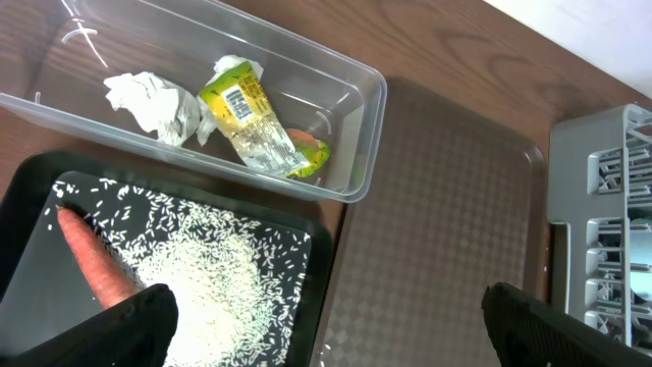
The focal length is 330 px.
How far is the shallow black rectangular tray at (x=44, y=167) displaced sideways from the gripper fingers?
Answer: Left 25.4 centimeters.
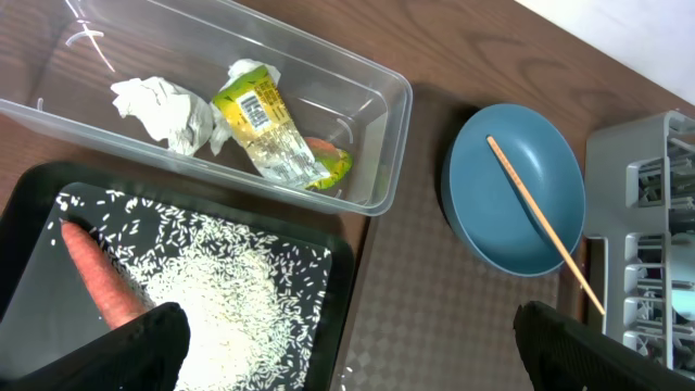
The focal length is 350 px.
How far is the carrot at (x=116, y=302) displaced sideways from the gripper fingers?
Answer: Left 18.7 centimeters.
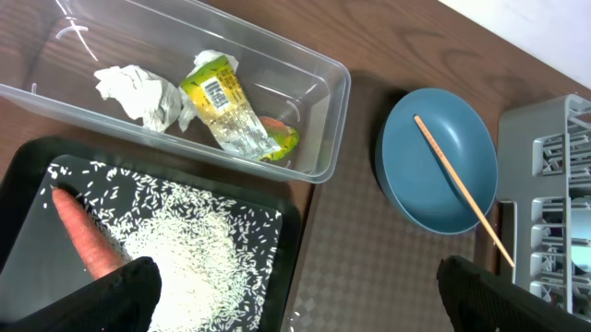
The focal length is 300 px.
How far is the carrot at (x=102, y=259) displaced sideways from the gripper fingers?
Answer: Left 18.5 centimeters.
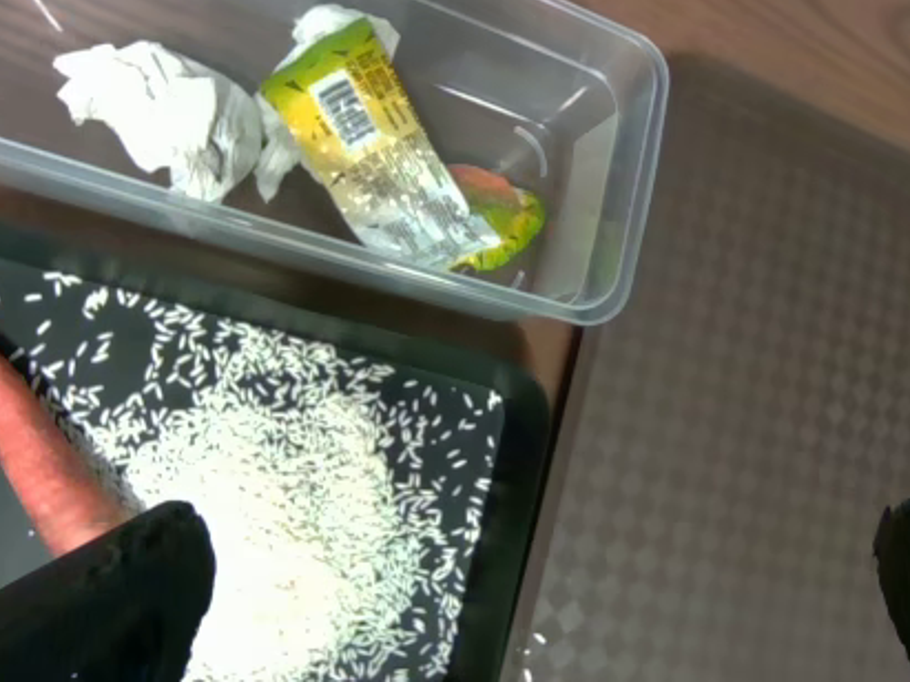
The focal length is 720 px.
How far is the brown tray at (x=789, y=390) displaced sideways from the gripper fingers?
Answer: Right 14.8 centimeters.
